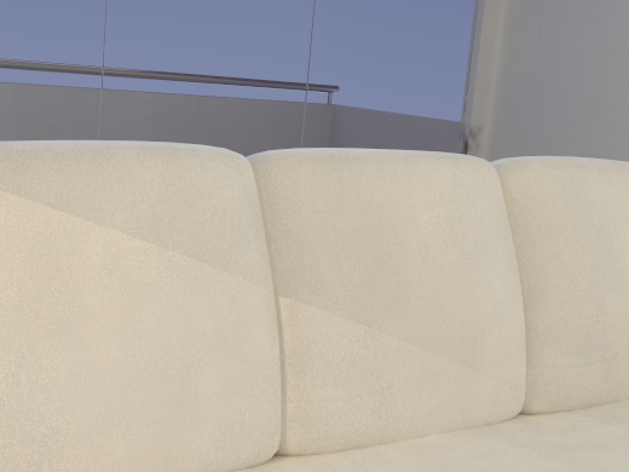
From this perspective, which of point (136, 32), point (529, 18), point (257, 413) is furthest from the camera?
point (529, 18)

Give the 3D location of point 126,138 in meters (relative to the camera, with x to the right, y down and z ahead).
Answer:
(-0.76, -0.39, 4.33)

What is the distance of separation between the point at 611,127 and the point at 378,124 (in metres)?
1.07

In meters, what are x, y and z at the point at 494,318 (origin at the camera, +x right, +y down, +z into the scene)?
(0.33, 0.15, 1.96)

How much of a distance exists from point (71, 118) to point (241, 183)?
2626 mm

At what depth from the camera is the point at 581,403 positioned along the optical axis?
2121 mm

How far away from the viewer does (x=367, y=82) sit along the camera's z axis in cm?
502

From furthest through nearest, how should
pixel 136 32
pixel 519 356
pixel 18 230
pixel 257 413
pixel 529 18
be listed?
pixel 529 18 → pixel 136 32 → pixel 519 356 → pixel 257 413 → pixel 18 230

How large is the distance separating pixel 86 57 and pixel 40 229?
2.83 meters

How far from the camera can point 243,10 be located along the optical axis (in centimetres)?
455

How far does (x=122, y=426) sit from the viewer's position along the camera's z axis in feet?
4.92

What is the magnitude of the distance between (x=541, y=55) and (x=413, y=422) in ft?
12.2

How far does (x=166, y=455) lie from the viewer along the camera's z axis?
154 centimetres

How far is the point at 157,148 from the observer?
5.36 feet

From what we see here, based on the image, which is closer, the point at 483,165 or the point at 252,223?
the point at 252,223

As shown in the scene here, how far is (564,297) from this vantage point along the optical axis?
2095 mm

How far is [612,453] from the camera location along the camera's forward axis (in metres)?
1.87

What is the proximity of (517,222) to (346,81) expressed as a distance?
2942 mm

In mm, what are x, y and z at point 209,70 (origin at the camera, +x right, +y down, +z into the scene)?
(-437, -688, 4509)

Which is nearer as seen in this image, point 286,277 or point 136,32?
point 286,277

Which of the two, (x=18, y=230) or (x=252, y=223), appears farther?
(x=252, y=223)

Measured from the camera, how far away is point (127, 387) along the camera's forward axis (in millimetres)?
1504

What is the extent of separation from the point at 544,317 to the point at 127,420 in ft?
3.01
